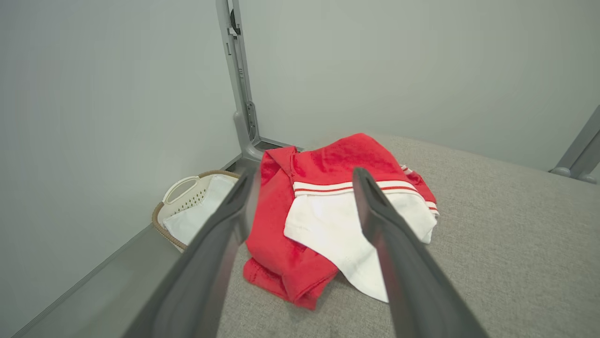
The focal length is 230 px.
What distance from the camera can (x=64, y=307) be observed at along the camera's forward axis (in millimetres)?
513

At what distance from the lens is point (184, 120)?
0.658 m

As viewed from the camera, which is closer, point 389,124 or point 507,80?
point 507,80

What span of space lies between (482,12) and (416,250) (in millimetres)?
643

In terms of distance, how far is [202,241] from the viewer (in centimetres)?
6.6

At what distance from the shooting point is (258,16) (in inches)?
28.68

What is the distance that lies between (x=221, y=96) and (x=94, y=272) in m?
0.605

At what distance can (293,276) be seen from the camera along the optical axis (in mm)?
184

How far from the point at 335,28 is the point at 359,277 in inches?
25.36

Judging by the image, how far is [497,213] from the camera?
26.2 centimetres

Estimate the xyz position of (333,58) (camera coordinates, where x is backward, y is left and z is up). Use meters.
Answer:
(-0.683, -0.099, 0.310)

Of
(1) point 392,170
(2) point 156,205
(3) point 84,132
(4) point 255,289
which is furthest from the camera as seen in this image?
(2) point 156,205

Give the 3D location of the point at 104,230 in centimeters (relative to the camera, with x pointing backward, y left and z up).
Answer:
(-54.4, 48.6, -17.1)

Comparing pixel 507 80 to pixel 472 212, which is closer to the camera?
pixel 472 212

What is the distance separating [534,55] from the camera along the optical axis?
0.462m

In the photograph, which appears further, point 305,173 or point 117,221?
point 117,221

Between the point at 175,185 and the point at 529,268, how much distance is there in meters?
0.730

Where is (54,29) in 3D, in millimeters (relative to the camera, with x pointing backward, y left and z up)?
(-369, 433, 233)

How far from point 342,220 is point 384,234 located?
0.156 meters

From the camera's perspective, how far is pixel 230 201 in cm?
8.3

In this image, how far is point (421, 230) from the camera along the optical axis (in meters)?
0.219

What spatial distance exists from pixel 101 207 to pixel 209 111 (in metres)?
0.383

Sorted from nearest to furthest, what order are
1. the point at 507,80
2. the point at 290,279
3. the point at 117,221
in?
the point at 290,279, the point at 507,80, the point at 117,221
